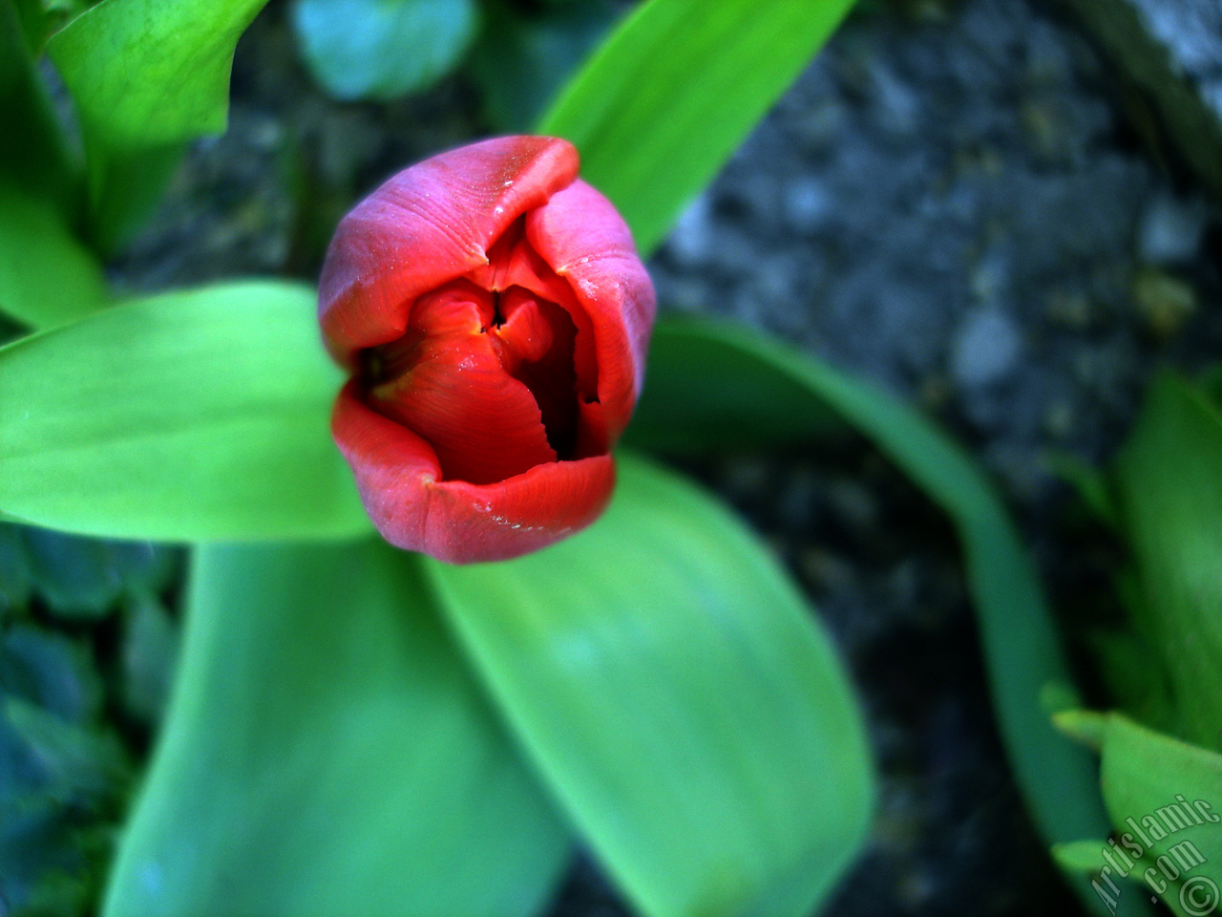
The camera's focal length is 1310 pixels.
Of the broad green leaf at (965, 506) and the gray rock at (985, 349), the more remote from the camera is the gray rock.
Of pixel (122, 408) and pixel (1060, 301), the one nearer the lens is pixel (122, 408).
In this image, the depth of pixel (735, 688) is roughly 212mm.
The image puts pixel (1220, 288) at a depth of 251mm.
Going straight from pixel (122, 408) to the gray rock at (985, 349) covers 165mm.
